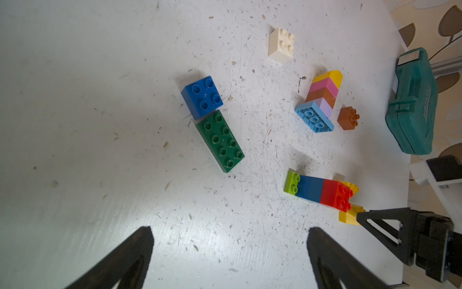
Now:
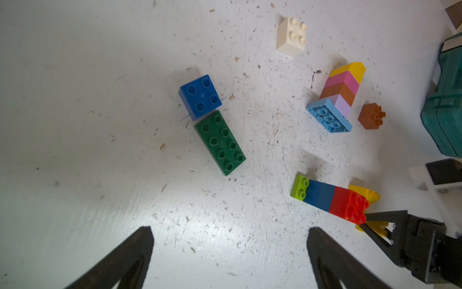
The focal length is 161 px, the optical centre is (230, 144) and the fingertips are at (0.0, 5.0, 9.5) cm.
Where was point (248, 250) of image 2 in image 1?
[248, 245]
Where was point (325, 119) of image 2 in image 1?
[311, 120]
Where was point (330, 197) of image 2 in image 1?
[320, 189]
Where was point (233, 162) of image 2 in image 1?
[233, 159]
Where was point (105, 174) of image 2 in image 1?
[107, 174]
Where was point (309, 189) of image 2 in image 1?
[300, 184]
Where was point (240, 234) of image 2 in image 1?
[240, 229]
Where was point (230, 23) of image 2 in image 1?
[227, 30]
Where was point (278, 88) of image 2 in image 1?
[270, 91]
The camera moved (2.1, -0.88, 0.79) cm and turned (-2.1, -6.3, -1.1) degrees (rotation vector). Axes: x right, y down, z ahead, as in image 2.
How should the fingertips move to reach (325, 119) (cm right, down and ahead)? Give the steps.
Match in image 1: (311, 120)
Lens distortion: small
With the camera's turn undone = (311, 120) rotated by (2.1, 6.3, 1.1) degrees = (336, 114)
Shift in x = 336 − 325 = 11 px
Pixels from centre = 336 − 230 = 106 px
Depth = (focal length × move right − pixels from centre × move ahead) ÷ shift = (161 × 2.1 − 106 × 0.79) ÷ 11 = (338.1 − 83.74) ÷ 11 = 254.36 ÷ 11 = 23.1 cm
Right of the camera ≈ 13.7 cm
Down from the camera ≈ -3.4 cm
Offset = (right, down, depth) − fingertips = (13.7, -3.4, 23.1) − (0.0, 5.0, 9.5) = (13.7, -8.4, 13.6) cm
Would the fingertips close on that exact spot? no
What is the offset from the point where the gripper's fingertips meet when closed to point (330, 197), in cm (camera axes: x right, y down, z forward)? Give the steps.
Match in image 1: (320, 189)
Lens distortion: small
With the camera's turn undone = (320, 189) rotated by (2.1, 6.3, 1.1) degrees = (343, 188)
Shift in x = 343 − 330 = 13 px
Pixels from centre = 343 − 230 = 113 px
Depth = (focal length × move right − pixels from centre × move ahead) ÷ shift = (161 × 2.1 − 113 × 0.79) ÷ 13 = (338.1 − 89.27) ÷ 13 = 248.83 ÷ 13 = 19.1 cm
Right of the camera ≈ 11.9 cm
Down from the camera ≈ 5.9 cm
Offset = (right, down, depth) − fingertips = (11.9, 5.9, 19.1) − (0.0, 5.0, 9.5) = (11.9, 0.9, 9.6) cm
Would the fingertips close on that exact spot? no
